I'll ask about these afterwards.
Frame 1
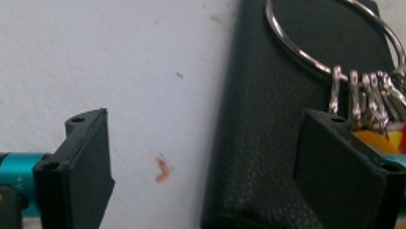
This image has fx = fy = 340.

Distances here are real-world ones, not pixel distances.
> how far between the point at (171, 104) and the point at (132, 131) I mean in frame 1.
2.5 cm
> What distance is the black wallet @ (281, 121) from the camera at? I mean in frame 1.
16.2 cm
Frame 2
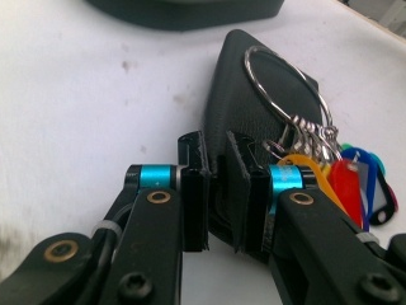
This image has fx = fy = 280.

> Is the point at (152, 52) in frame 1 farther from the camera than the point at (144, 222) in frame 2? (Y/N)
Y
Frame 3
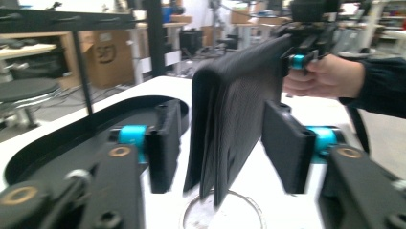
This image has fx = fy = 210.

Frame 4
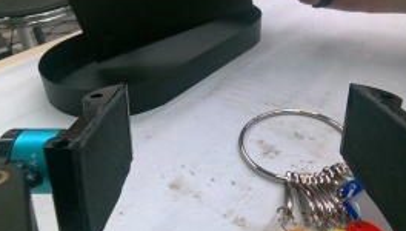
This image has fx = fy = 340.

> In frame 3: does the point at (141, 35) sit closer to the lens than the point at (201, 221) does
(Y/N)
N
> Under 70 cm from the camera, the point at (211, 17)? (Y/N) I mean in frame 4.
Y
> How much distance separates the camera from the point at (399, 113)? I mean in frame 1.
18.8 cm
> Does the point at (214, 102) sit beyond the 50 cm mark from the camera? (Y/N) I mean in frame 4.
N
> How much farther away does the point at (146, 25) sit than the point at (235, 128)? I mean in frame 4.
8.3 cm
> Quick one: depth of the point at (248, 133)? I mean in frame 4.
27.3 cm
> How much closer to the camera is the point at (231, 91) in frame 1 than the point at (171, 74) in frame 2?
5.4 cm
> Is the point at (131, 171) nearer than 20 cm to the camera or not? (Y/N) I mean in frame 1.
Y
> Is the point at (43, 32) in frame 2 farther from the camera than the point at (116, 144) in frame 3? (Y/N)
Y
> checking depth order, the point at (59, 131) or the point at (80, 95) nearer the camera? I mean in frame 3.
the point at (59, 131)
